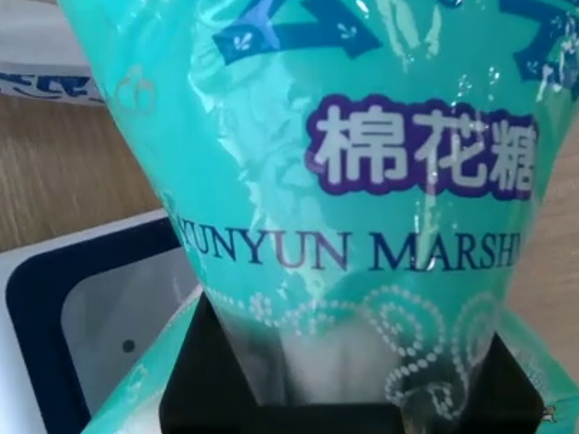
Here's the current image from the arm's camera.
How far back from the lens is the scanner at (17,335)? Answer in a sentence.
Answer:
The camera is 127 millimeters from the scanner at (17,335).
How much distance separates the camera from the surface at (45,148)? Tell me briefly.
Answer:
About 197 millimeters from the camera.
Tell me the distance from the viewpoint to the surface at (561,349). Tell me briefly.
Answer:
371 millimeters or so.
